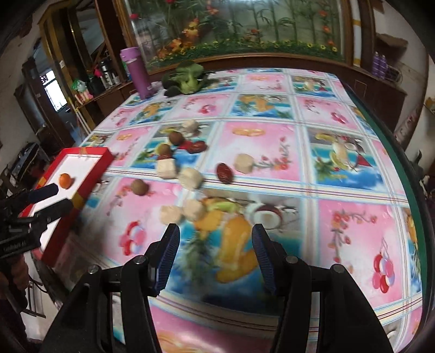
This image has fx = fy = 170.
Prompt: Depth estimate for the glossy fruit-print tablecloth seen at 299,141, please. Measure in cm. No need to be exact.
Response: 22cm

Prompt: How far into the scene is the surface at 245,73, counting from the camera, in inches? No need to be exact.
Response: 18in

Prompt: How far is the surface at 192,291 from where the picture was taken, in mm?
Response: 124mm

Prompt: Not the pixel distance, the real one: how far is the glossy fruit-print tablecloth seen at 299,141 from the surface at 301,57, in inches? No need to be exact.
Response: 43in

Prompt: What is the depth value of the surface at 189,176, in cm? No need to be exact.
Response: 19cm

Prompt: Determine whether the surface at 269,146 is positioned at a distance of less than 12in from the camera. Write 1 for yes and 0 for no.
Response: 1

